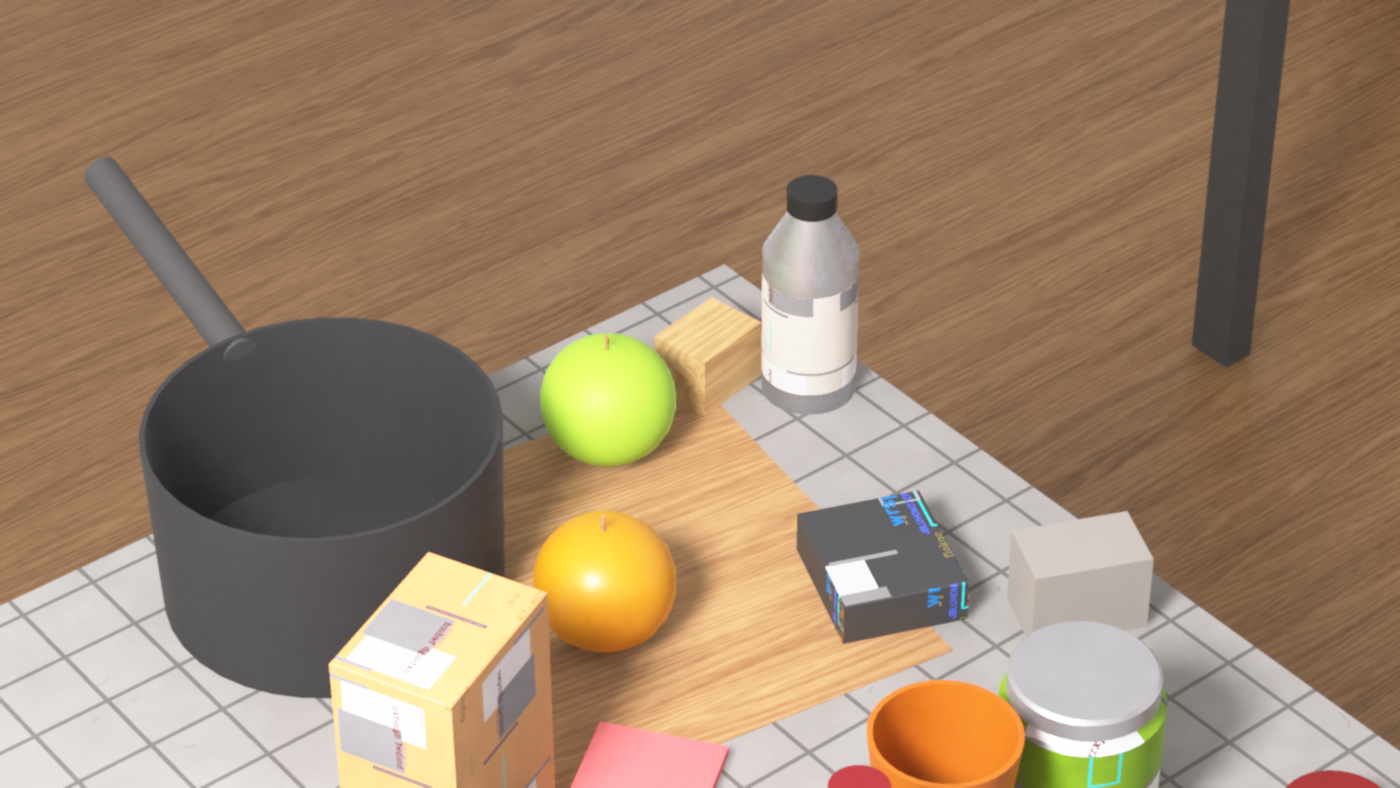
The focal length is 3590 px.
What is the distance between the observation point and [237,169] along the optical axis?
3.744 m

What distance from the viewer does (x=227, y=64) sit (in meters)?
3.905

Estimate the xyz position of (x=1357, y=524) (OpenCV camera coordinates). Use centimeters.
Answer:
(60.2, 11.9, 328.1)

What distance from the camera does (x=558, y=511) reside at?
2.096 m

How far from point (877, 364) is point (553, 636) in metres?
1.496

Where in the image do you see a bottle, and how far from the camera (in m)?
(810, 303), 2.117 m

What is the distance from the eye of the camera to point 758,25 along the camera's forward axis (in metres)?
3.965

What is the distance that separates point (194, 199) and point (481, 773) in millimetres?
1989

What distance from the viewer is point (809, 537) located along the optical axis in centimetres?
203.4

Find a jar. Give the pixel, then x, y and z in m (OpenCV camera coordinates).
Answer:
(1087, 707), at (0.196, 0.159, 1.818)

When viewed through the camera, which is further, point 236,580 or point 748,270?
point 748,270

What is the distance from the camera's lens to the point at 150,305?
3.555 metres

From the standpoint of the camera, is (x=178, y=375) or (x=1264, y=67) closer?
(x=178, y=375)

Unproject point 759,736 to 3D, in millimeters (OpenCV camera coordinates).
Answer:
(32, 186, 1945)

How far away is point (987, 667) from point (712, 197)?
175.5cm

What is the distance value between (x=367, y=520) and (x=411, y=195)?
164.9 centimetres

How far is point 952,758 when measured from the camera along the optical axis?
6.067 feet

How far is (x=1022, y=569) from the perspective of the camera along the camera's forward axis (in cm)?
199.4

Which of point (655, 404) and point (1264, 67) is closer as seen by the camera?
point (655, 404)
